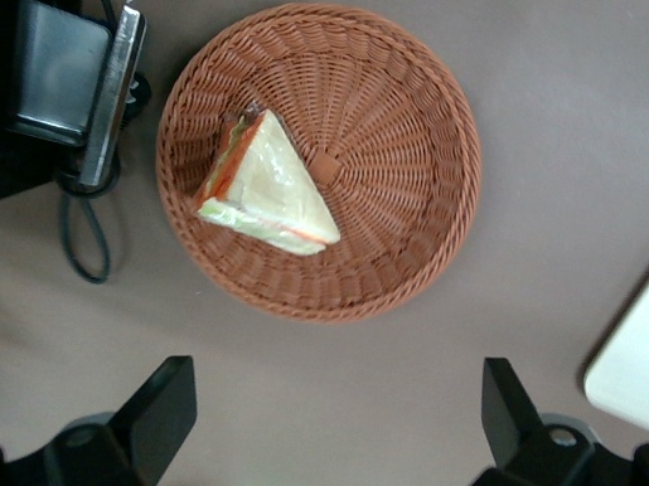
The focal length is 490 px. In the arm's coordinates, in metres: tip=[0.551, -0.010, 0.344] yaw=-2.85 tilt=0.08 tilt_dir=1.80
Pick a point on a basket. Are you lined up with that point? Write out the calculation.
Basket: pixel (401, 151)
Spot straight below the gripper: (366, 179)
Error right in the picture: about 0.034 m
Error up in the picture: about 0.027 m
Picture right, in the arm's axes = (cos(yaw), sin(yaw)) = (cos(-2.85), sin(-2.85)) = (-0.958, -0.287)
Picture up, in the arm's axes = (-sin(yaw), cos(yaw)) = (0.287, -0.958)
Move = error right * picture right + error up * picture up = 0.034 * (-0.958, -0.287) + 0.027 * (0.287, -0.958) = (-0.025, -0.036) m
Goal = tip + move = (0.551, -0.010) + (-0.025, -0.036) = (0.526, -0.046) m
Distance to move = sqrt((-0.025)^2 + (-0.036)^2) = 0.044 m
Lined up (within 0.02 m)? 0.044 >= 0.02, so no
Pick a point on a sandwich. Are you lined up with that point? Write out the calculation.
Sandwich: pixel (269, 190)
Spot straight below the gripper: (366, 179)
Error right in the picture: about -0.079 m
Error up in the picture: about 0.006 m, after correcting for the viewing angle (in raw pixels, the point is below the landing spot)
Picture right, in the arm's axes = (cos(yaw), sin(yaw)) = (cos(-2.85), sin(-2.85)) = (-0.958, -0.287)
Picture up, in the arm's axes = (-sin(yaw), cos(yaw)) = (0.287, -0.958)
Move = error right * picture right + error up * picture up = -0.079 * (-0.958, -0.287) + 0.006 * (0.287, -0.958) = (0.077, 0.017) m
Goal = tip + move = (0.551, -0.010) + (0.077, 0.017) = (0.628, 0.007) m
Distance to move = sqrt(0.077^2 + 0.017^2) = 0.079 m
Lined up (within 0.02 m)? 0.079 >= 0.02, so no
